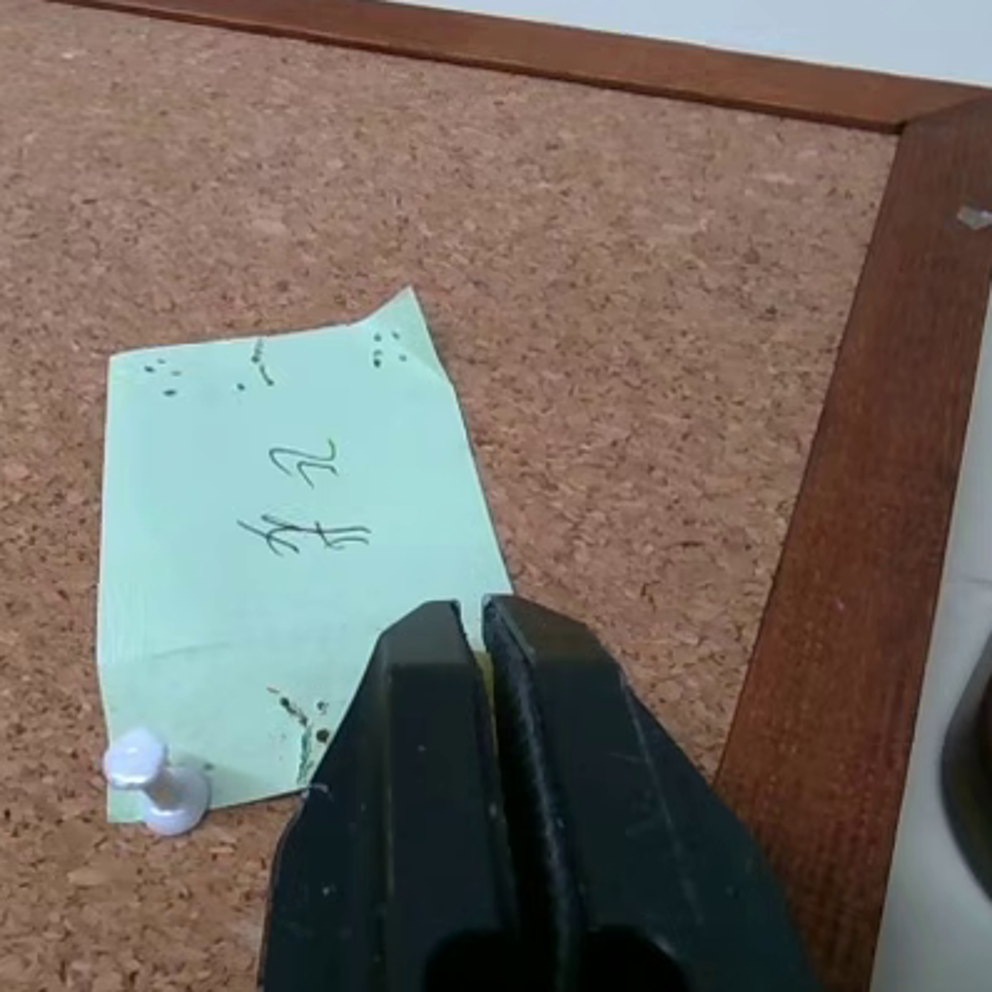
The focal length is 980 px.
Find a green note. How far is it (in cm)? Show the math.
Location: (295, 499)
Edges: (101, 596), (486, 510)
Size in pixels = sqrt((486 - 101)^2 + (596 - 510)^2) = 394 px
Physical size ≈ 5.1 cm
Distance from the camera = focal length * physical size / size in pixels = 980 * 5.1 / 394 = 12.7 cm
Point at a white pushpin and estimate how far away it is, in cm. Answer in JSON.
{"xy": [140, 766], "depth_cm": 9.8}
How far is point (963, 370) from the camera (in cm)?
13.5
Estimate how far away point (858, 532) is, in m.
0.121
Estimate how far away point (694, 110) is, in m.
0.184
